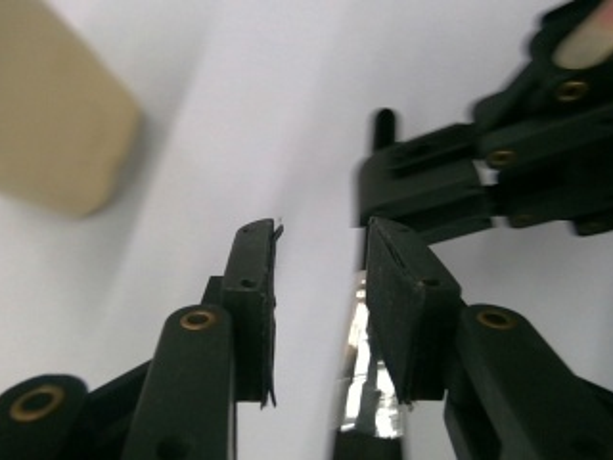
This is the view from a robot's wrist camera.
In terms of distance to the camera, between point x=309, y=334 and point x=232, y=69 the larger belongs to point x=232, y=69.
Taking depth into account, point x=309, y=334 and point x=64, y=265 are 14.3 cm apart.
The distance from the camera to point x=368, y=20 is 23.6 cm.
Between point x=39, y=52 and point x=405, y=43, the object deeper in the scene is point x=405, y=43.
